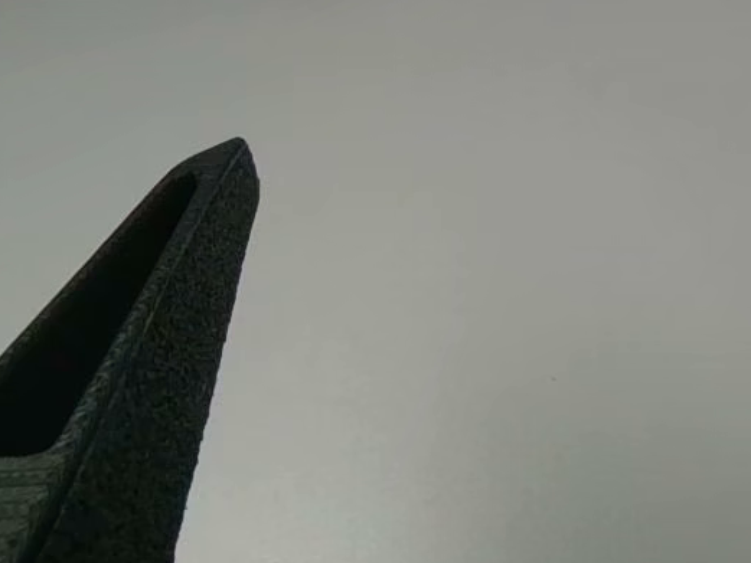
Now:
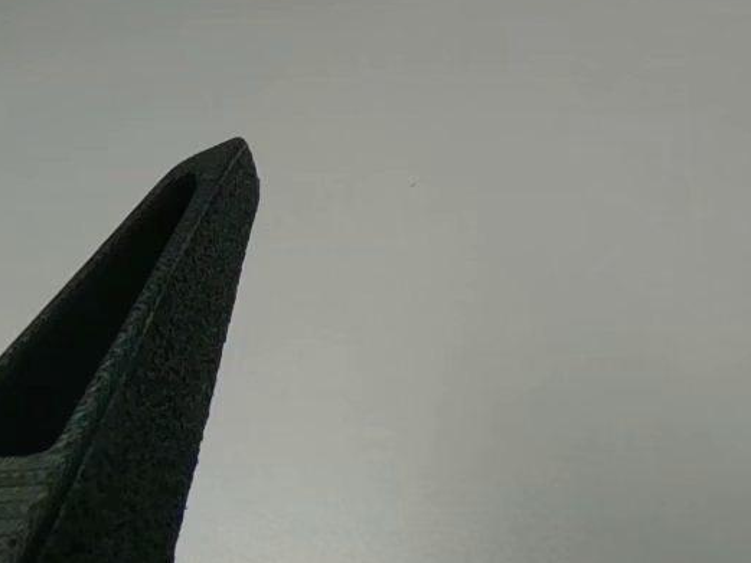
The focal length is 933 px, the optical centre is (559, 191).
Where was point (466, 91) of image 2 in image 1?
[466, 91]
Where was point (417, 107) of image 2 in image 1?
[417, 107]
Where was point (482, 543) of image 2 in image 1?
[482, 548]
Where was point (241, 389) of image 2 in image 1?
[240, 392]
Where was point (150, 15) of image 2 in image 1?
[149, 14]
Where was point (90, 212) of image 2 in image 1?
[88, 213]
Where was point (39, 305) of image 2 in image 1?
[38, 308]
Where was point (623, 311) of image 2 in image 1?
[624, 314]
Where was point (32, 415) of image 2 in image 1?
on the gripper
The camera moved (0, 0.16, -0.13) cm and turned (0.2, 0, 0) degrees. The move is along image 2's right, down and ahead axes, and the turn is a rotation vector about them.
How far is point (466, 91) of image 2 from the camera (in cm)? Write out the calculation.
Same point in image 1: (466, 91)
Lens distortion: small
With the camera's turn undone = (466, 91) rotated by (-0.2, 0, 0) degrees = (466, 94)
Disparity in y = 94 - 91 = 3 px, too small to triangulate
Estimated depth ≈ 36.7 cm
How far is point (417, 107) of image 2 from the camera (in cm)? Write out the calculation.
Same point in image 1: (417, 107)
Lens distortion: small
With the camera's turn undone = (417, 107) rotated by (-0.2, 0, 0) degrees = (417, 110)
Disparity in y = 110 - 107 = 3 px, too small to triangulate
Estimated depth ≈ 36.2 cm
